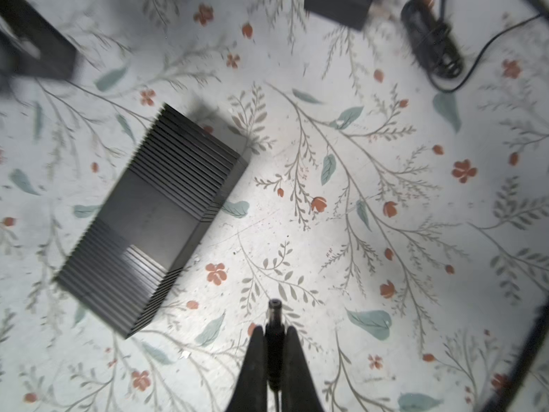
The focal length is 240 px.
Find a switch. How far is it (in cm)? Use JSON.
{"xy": [155, 218], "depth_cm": 16.2}
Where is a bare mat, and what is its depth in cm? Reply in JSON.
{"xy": [352, 225], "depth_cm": 17.9}
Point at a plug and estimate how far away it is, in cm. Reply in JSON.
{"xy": [274, 320], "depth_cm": 9.2}
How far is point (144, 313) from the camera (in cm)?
16.2
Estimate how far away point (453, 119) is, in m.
0.178
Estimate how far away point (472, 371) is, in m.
0.168
